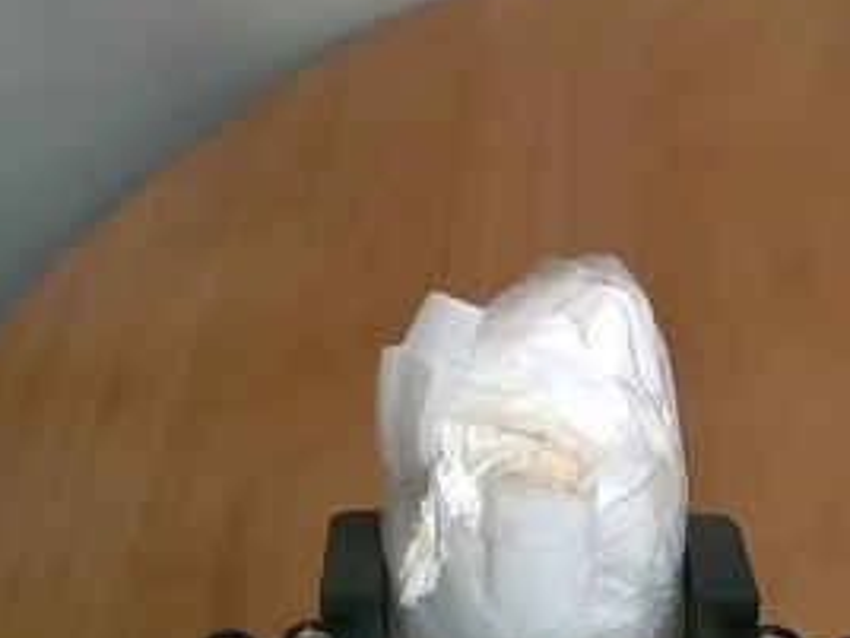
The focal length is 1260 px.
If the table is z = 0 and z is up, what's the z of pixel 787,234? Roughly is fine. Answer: 0 mm
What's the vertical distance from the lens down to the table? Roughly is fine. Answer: 242 mm
